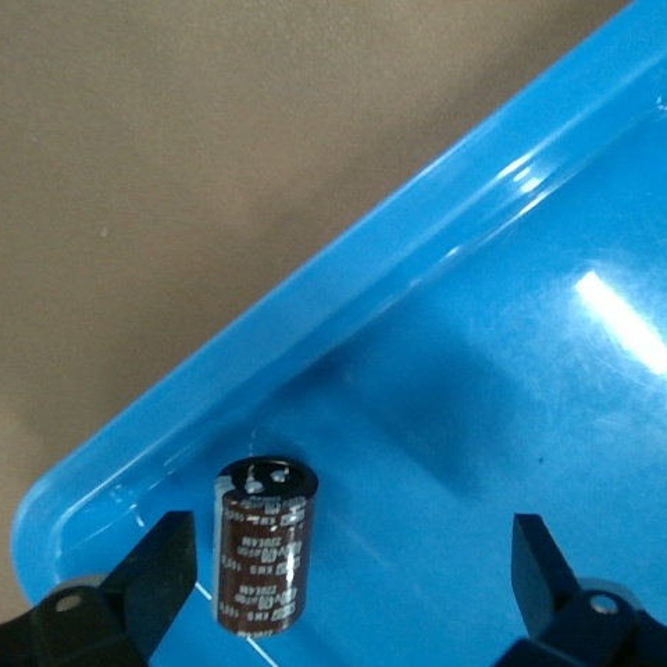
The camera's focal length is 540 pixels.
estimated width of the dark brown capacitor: 3 centimeters.
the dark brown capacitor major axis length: 5 centimeters.
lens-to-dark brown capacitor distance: 15 centimeters.
